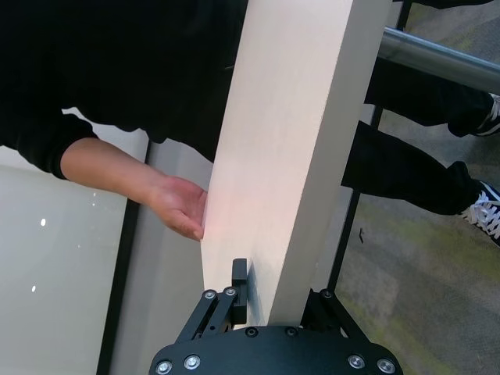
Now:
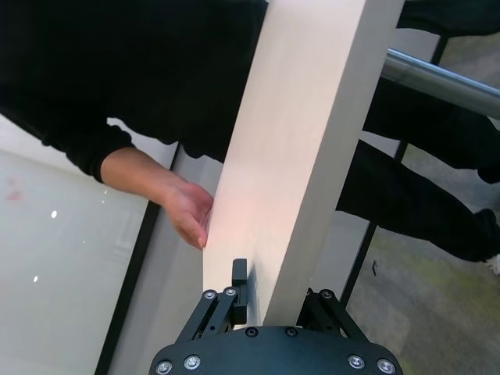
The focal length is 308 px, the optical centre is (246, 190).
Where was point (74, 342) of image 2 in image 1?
[71, 343]
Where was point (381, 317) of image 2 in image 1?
[371, 282]
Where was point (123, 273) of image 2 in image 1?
[112, 269]
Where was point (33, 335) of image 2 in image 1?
[29, 341]
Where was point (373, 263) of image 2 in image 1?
[359, 231]
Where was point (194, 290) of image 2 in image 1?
[185, 277]
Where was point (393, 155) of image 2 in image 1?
[369, 123]
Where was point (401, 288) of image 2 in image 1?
[387, 252]
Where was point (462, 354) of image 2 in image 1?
[447, 306]
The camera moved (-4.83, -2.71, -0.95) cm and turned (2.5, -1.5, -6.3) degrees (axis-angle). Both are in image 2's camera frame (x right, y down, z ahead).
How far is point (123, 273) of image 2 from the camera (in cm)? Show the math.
Match in image 1: (112, 269)
Lens distortion: small
Without the rotation = (112, 269) rotated by (-2.5, 1.5, 6.3) degrees = (111, 268)
Parallax in x = 111 - 123 = -12 px
Pixels from centre = 111 - 246 = -135 px
Depth = (focal length * move right - pixels from centre * move ahead) / parallax = (308 * (-4.83) - (-135) * (-0.95)) / (-12) = (-1487.64 - 128.25) / (-12) = -1615.89 / (-12) = 134.7 cm
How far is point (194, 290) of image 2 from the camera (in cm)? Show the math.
Match in image 1: (185, 277)
Lens distortion: small
Without the rotation = (185, 277) rotated by (-2.5, 1.5, 6.3) degrees = (183, 284)
Parallax in x = 183 - 194 = -11 px
Pixels from centre = 183 - 246 = -63 px
Depth = (focal length * move right - pixels from centre * move ahead) / parallax = (308 * (-4.83) - (-63) * (-0.95)) / (-11) = (-1487.64 - 59.85) / (-11) = -1547.49 / (-11) = 140.7 cm
